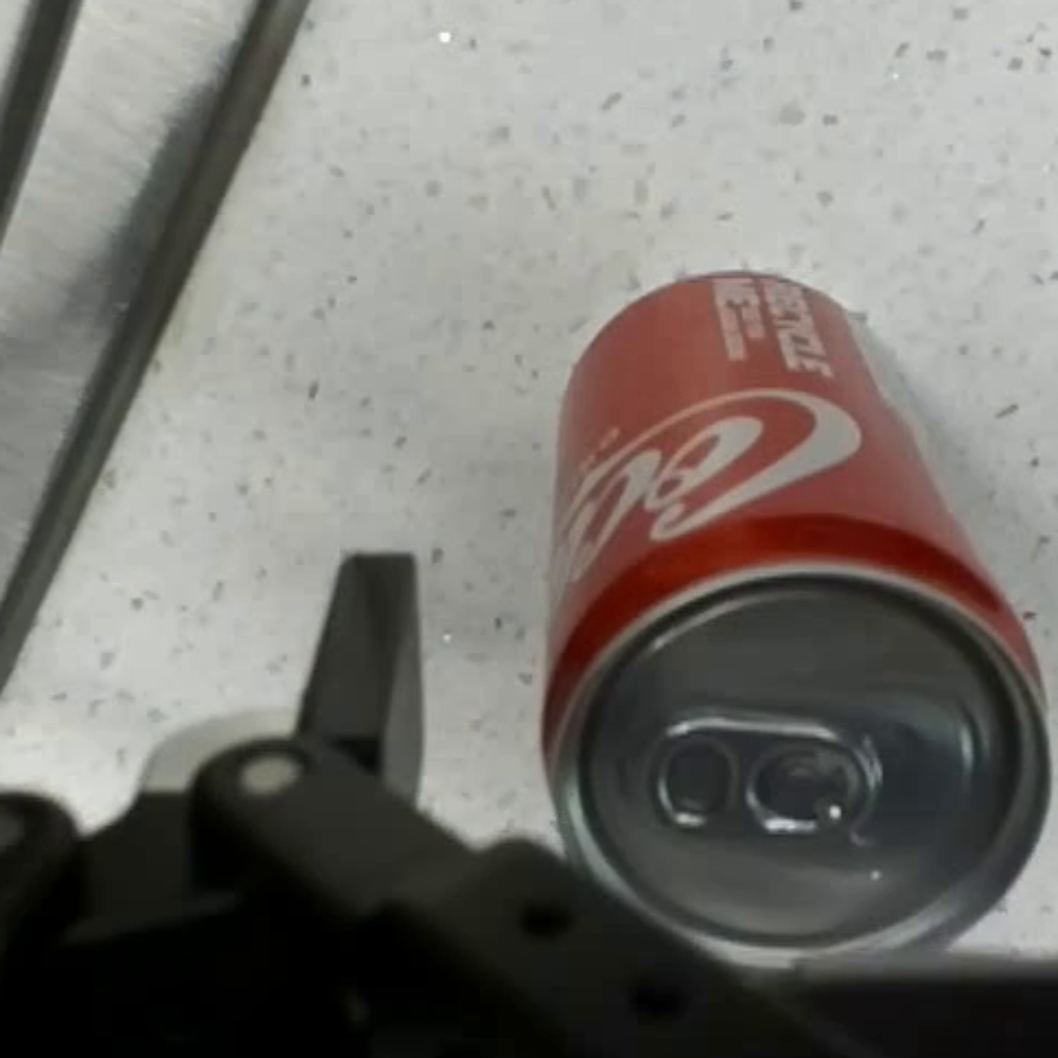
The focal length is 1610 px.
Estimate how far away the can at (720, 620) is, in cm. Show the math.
Actual size ≈ 5.0 cm
Edges: (551, 639), (999, 590)
Size in the image = √((999 - 551)² + (639 - 590)²) = 451 px
Depth = focal length · actual size / size in the image = 1610 · 5.0 / 451 = 17.8 cm
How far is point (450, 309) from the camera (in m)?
0.269
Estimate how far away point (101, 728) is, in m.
0.299
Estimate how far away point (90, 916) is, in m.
0.111
